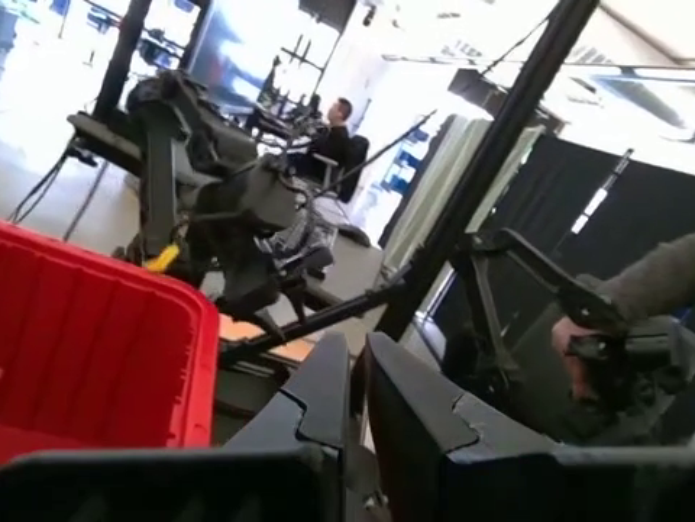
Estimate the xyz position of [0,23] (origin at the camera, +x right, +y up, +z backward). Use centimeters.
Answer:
(-336.7, 230.3, -429.8)

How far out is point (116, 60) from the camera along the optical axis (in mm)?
1021

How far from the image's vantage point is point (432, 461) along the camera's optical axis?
0.07 metres

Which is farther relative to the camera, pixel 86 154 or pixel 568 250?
pixel 568 250

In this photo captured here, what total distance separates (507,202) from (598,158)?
678mm

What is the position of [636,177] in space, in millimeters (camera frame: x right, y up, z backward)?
(1664, 481, -2823)

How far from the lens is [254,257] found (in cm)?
50.4

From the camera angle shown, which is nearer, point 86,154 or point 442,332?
point 86,154

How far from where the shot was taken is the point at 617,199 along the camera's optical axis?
2853 millimetres

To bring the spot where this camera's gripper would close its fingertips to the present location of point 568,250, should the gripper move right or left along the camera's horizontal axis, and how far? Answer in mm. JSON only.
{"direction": "right", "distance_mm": 1345}

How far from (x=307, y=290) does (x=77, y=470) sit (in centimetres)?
94.3

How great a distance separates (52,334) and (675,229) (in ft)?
9.33

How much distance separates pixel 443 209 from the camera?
677 mm

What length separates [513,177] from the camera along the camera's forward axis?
3.72 meters

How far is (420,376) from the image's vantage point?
82 mm

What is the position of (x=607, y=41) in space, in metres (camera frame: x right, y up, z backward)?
(1.986, 1.683, -3.737)

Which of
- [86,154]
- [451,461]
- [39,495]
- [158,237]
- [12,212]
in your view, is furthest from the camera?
[12,212]

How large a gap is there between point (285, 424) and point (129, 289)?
0.39 meters

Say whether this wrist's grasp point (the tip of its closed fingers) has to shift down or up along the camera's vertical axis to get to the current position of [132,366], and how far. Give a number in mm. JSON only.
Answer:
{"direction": "down", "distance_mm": 81}

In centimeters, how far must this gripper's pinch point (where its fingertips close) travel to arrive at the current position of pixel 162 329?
36.3

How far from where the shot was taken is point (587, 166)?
3.17 metres

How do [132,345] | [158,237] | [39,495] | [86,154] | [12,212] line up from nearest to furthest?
[39,495] → [132,345] → [158,237] → [86,154] → [12,212]

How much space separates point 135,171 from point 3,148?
279.2 cm

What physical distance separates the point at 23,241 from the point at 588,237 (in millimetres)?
3049

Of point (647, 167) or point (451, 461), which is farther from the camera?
point (647, 167)

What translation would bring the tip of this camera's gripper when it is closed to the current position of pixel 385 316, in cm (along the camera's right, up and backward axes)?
(5.4, -6.4, -60.2)

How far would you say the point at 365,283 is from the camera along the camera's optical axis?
1135 millimetres
